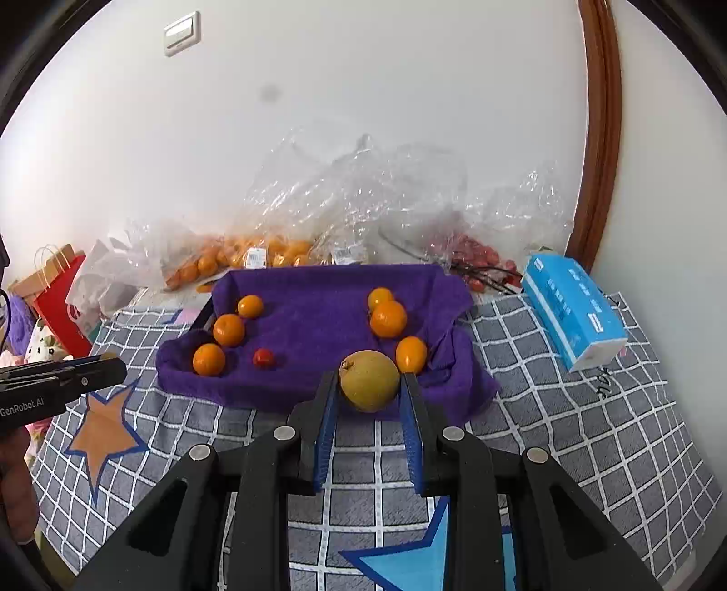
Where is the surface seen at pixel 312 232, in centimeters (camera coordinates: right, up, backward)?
(-9.4, 12.9, -45.1)

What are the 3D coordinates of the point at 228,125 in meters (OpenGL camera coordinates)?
(-0.257, 0.337, -0.385)

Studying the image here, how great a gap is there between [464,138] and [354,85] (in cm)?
20.7

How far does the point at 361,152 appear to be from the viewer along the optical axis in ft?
1.346

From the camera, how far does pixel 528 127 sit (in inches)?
14.38

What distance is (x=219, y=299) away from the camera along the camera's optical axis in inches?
14.09

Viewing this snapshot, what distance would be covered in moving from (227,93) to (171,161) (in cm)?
19.0

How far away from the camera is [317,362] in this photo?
0.301 metres

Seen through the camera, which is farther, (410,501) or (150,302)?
(150,302)

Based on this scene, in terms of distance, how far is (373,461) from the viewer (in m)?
0.215

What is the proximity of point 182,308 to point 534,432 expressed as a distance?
1.686 ft

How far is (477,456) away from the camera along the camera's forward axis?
64mm

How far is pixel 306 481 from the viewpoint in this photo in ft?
0.201

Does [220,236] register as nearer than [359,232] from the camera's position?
No

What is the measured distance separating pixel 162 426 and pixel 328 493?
0.203 m

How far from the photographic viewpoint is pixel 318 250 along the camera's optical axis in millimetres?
407

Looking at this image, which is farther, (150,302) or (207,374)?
(150,302)
